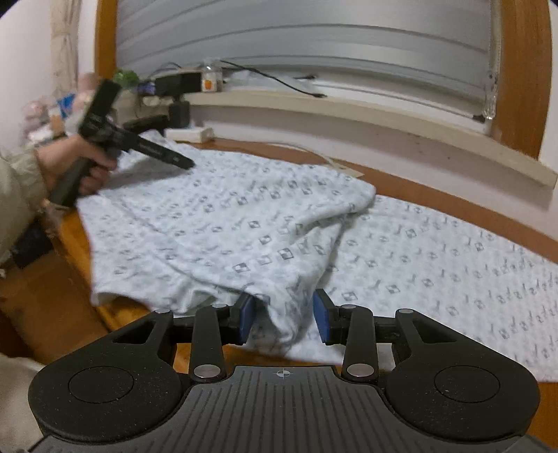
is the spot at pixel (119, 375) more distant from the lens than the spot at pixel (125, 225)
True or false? False.
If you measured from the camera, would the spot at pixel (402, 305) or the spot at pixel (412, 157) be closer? The spot at pixel (402, 305).
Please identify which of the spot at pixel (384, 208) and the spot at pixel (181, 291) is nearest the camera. The spot at pixel (181, 291).
